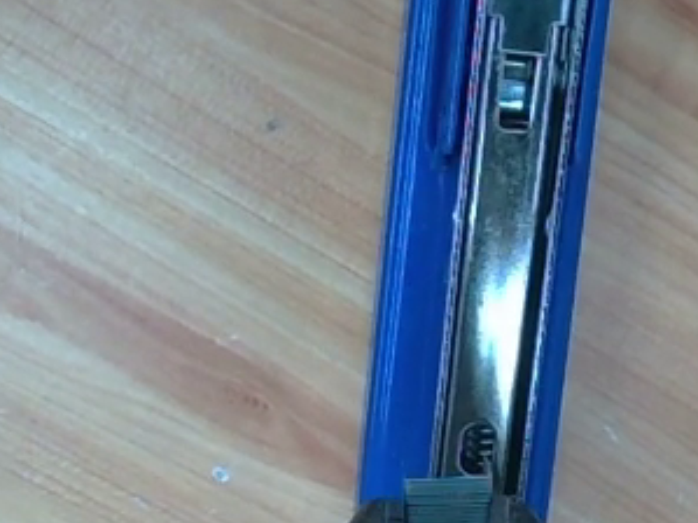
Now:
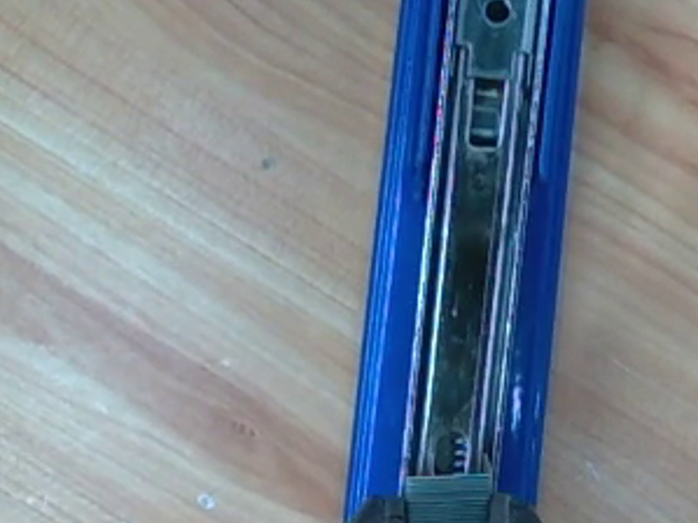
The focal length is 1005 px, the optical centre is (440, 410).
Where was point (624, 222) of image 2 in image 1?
[648, 183]
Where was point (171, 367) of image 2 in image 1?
[178, 342]
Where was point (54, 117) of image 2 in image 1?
[35, 76]
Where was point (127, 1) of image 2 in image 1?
out of view
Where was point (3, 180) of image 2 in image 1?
out of view
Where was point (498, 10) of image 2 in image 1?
out of view
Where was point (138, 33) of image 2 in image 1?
out of view
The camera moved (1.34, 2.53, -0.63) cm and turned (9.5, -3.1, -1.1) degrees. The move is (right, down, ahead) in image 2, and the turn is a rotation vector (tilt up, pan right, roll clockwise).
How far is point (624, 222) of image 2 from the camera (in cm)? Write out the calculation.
In image 1: (648, 183)
Lens distortion: small
With the camera's turn undone = (648, 183) rotated by (-9.5, 3.1, 1.1) degrees = (703, 356)
Parallax in y = 356 - 222 = 134 px
Pixels from centre = 356 - 410 = -54 px
Depth = (focal length · move down - pixels from centre · move ahead) / parallax = (1005 · 2.53 - (-54) · (-0.63)) / 134 = (2542.65 - 34.02) / 134 = 2508.63 / 134 = 18.7 cm
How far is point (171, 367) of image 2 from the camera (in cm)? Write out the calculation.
In image 1: (178, 342)
Lens distortion: small
With the camera's turn undone = (178, 342) rotated by (-9.5, 3.1, 1.1) degrees = (235, 504)
Parallax in y = 504 - 367 = 137 px
Pixels from centre = 504 - 410 = 94 px
Depth = (focal length · move down - pixels from centre · move ahead) / parallax = (1005 · 2.53 - 94 · (-0.63)) / 137 = (2542.65 - (-59.22)) / 137 = 2601.87 / 137 = 19.0 cm
